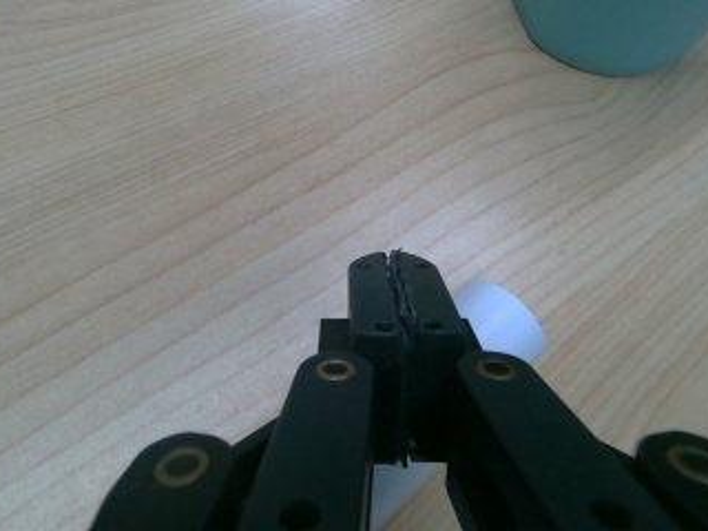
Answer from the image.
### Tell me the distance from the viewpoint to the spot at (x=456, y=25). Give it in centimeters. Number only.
17.7

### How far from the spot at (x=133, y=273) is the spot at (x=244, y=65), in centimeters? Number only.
8.0

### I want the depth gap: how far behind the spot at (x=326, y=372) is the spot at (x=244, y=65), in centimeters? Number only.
9.0

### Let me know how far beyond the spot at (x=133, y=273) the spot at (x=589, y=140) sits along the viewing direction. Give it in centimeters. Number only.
3.1

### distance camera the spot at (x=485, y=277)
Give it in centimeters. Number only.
14.1

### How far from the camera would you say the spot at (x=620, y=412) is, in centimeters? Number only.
13.0

